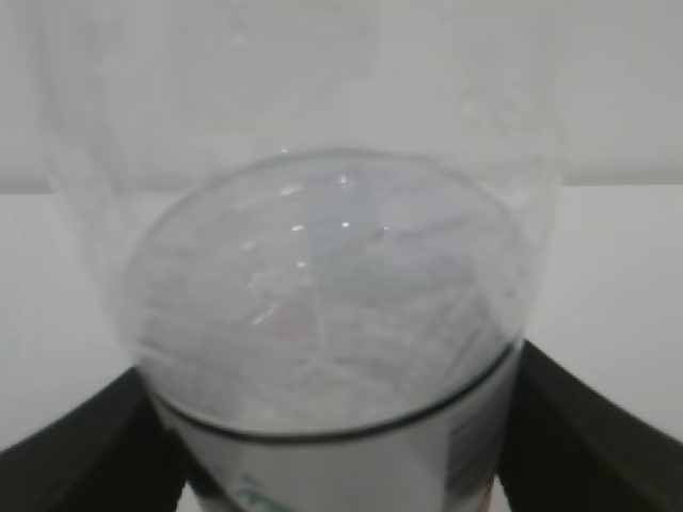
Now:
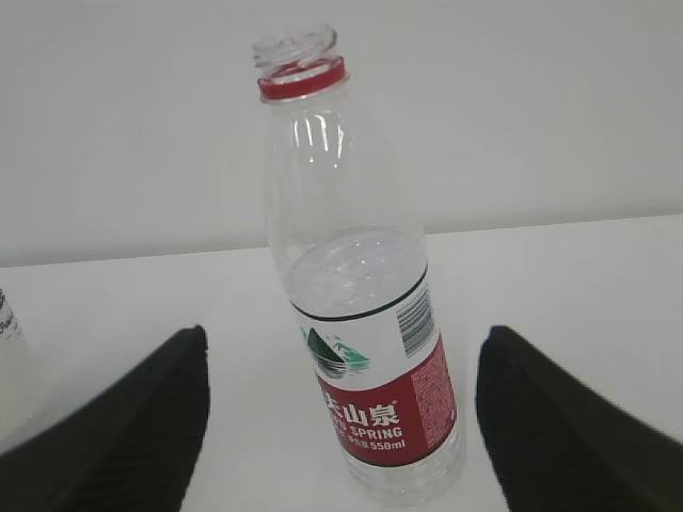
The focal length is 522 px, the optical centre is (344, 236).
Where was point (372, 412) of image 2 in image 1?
out of view
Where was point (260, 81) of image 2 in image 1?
out of view
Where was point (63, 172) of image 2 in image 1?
out of view
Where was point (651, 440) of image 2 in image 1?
on the gripper
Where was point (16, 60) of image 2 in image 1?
out of view
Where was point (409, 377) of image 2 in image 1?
out of view
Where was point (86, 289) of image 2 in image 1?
out of view
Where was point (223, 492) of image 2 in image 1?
out of view
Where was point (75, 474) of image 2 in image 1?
on the gripper
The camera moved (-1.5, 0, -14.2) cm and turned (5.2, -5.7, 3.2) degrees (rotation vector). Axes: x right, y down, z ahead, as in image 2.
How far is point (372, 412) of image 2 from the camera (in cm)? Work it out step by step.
Same point in image 1: out of view, so can't triangulate
Depth by eye ~ 22.3 cm
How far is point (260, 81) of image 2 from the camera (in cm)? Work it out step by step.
Same point in image 1: out of view, so can't triangulate
Depth by eye ~ 17.9 cm
